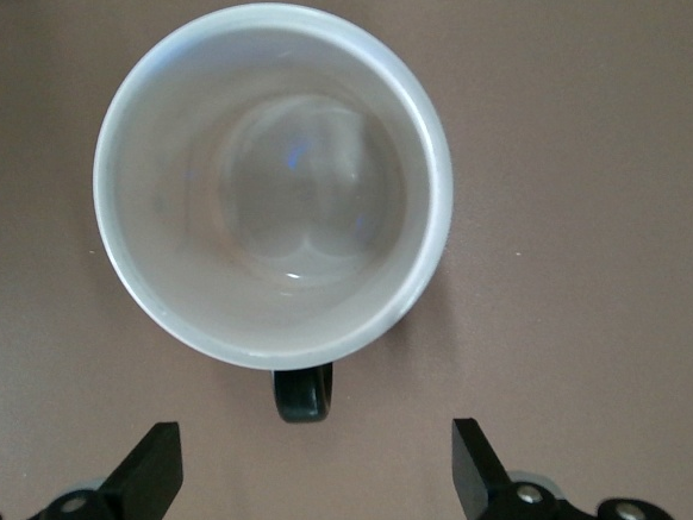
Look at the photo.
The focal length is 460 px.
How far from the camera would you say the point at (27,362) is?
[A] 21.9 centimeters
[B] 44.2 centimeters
[A] 21.9 centimeters
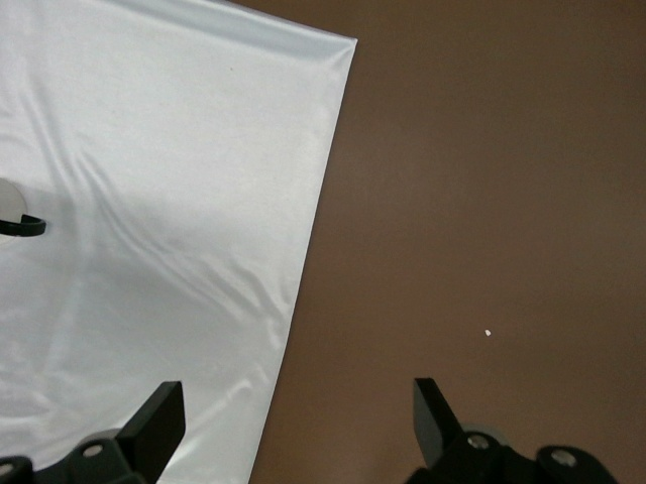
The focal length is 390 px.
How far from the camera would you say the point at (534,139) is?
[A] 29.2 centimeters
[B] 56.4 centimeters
[B] 56.4 centimeters
